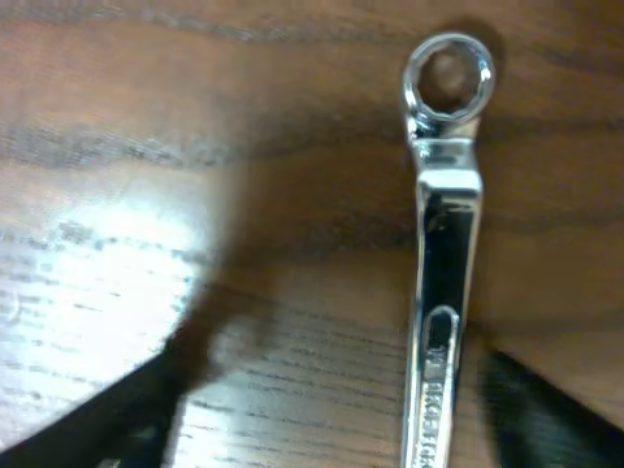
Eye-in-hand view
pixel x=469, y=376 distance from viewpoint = 9.6 centimetres.
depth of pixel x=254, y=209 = 8.8 centimetres.
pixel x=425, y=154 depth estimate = 8.1 centimetres.
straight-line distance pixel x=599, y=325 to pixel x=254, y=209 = 8.0 centimetres.
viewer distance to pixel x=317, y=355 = 9.6 centimetres.
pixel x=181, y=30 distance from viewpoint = 7.9 centimetres.
